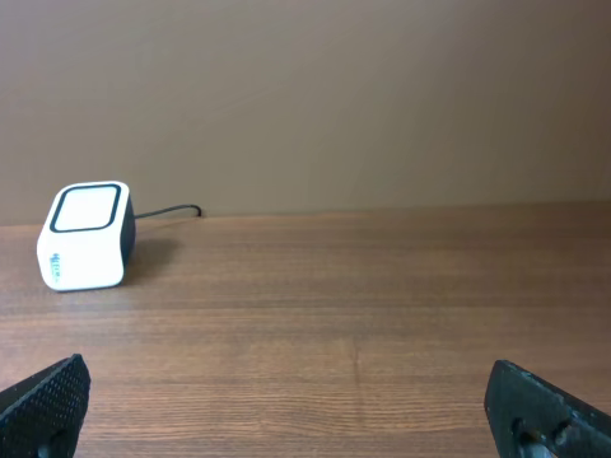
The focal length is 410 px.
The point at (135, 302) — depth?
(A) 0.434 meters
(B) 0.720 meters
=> A
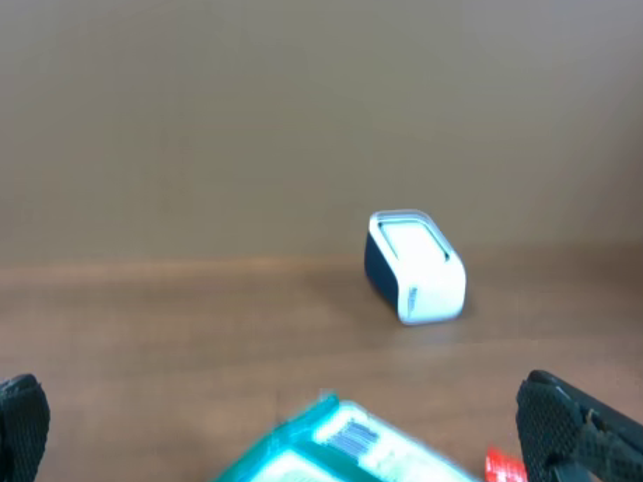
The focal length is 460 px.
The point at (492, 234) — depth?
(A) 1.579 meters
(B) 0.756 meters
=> B
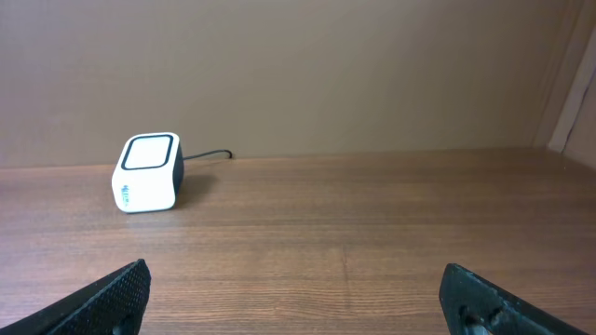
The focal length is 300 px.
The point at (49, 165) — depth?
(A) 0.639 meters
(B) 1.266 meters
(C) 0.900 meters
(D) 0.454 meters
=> A
